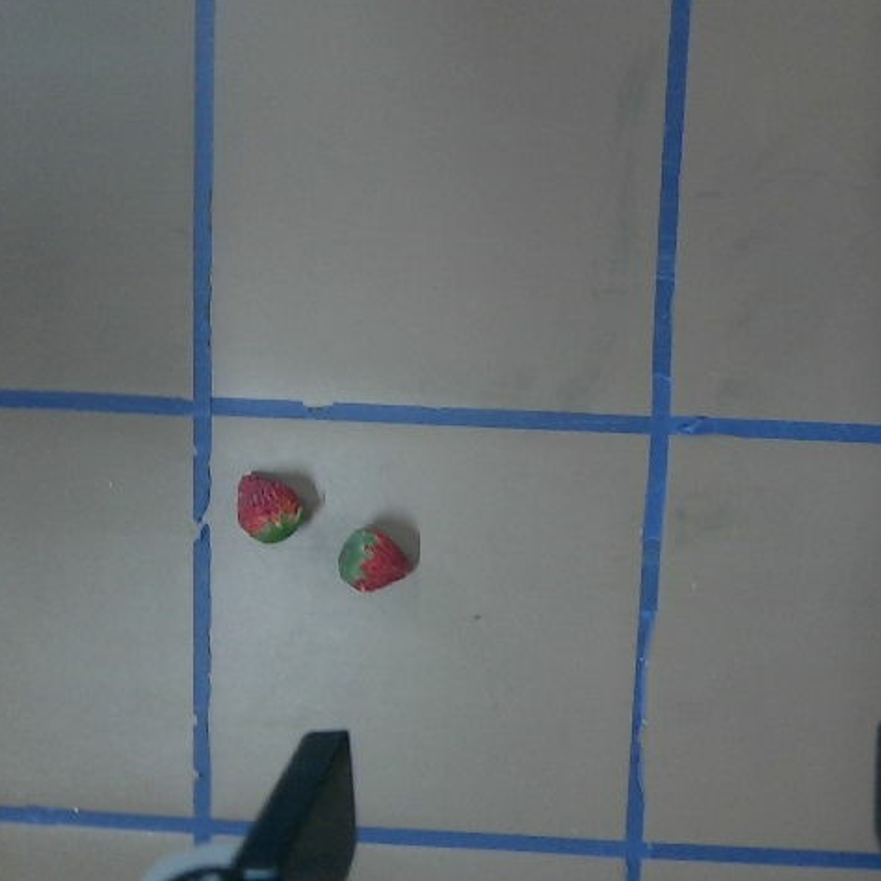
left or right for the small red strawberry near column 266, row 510 left
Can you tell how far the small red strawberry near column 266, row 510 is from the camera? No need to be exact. ~44 centimeters
